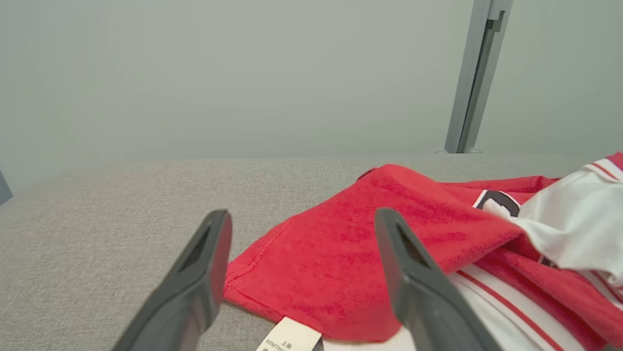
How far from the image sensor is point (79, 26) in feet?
2.033

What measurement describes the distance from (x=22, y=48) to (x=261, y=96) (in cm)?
42.5

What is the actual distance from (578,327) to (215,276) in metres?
0.203

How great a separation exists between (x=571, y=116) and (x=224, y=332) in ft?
2.621

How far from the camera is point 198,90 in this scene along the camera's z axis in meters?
0.678

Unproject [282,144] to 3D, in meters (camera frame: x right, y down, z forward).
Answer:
(-0.059, -0.061, 0.733)

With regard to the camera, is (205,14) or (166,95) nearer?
(205,14)

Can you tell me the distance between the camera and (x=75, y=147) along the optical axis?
0.728m

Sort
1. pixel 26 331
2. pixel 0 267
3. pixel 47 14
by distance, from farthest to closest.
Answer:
pixel 47 14
pixel 0 267
pixel 26 331

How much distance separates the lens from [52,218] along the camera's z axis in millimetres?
329

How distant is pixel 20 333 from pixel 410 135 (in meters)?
0.664

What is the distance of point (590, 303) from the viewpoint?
0.579 ft

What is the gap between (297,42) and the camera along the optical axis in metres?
0.643

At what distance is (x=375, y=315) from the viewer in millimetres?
195

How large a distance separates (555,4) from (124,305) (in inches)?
30.46

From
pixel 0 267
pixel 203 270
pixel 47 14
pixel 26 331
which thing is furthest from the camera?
pixel 47 14

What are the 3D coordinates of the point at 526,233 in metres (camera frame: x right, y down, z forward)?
(0.125, 0.034, 0.208)

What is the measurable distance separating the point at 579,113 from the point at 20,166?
1158 millimetres

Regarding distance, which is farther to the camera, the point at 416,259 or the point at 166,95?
the point at 166,95

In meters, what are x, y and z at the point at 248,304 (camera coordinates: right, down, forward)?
(-0.039, 0.079, 0.218)

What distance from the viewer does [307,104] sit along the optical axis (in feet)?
2.279

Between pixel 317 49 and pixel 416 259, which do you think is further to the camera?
pixel 317 49

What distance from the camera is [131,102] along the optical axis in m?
0.685
